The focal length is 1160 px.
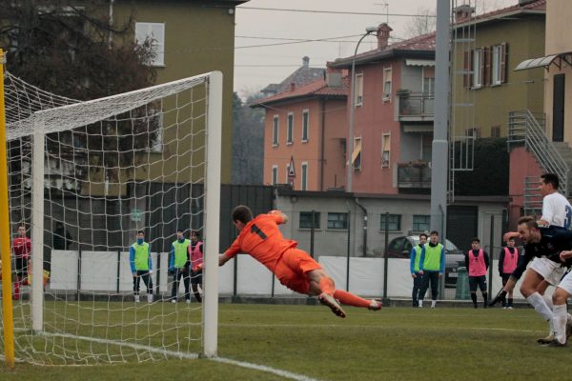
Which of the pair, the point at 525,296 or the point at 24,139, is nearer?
the point at 525,296

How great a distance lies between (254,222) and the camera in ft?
44.6

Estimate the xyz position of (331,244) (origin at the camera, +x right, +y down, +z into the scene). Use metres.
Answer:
(1.38, 1.65, 35.44)

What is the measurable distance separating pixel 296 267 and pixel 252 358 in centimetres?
135

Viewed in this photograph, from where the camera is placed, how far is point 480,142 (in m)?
57.0

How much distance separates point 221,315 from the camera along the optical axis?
880 inches

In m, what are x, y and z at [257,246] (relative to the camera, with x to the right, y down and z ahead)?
(-0.33, 0.65, 13.52)

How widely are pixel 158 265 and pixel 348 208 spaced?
21.5 m

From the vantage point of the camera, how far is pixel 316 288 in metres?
13.2

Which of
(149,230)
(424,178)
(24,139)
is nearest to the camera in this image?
(24,139)

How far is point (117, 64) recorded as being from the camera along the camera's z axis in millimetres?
41125

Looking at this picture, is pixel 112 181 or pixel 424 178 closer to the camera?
pixel 112 181

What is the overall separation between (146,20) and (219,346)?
40675 mm

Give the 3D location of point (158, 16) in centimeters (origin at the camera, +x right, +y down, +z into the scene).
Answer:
(-582, -796, 5303)

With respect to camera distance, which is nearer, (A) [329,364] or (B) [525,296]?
(A) [329,364]

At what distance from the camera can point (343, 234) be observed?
118ft

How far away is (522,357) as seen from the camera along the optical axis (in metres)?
12.7

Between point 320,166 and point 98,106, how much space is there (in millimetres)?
63886

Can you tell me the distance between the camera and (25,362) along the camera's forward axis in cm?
1268

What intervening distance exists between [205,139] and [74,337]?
12.7 feet

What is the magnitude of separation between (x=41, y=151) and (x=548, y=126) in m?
36.7

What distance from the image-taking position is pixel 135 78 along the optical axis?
41.8 m

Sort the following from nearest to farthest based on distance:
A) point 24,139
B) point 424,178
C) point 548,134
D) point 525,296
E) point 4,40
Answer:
point 525,296, point 24,139, point 4,40, point 548,134, point 424,178
